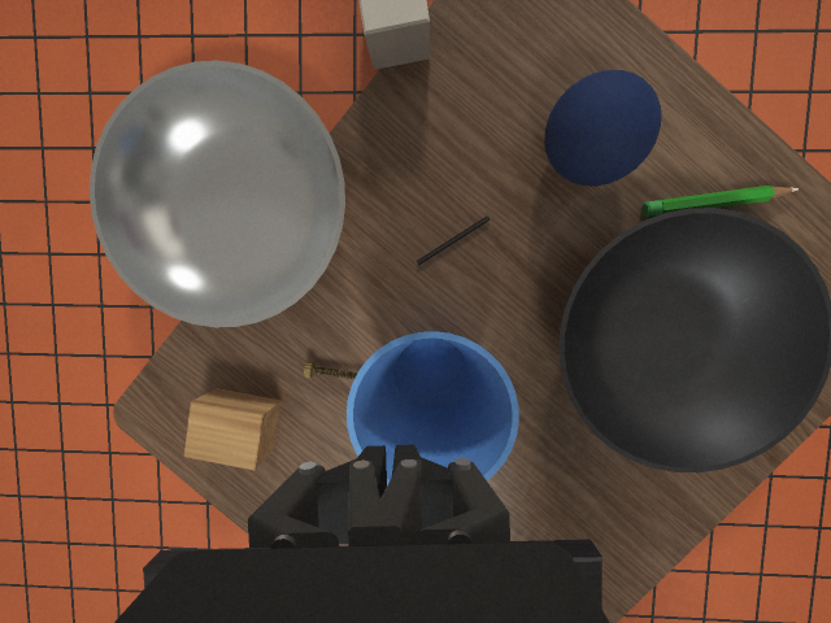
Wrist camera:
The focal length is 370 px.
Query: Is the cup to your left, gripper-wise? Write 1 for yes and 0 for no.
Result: 0
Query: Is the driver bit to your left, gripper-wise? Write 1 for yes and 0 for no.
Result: 0
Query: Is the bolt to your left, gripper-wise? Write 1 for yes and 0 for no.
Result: 1
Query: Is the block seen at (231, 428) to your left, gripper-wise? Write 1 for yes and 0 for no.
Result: 1
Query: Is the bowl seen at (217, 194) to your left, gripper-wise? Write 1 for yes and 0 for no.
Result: 1
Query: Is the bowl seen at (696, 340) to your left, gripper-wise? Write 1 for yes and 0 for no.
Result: 0
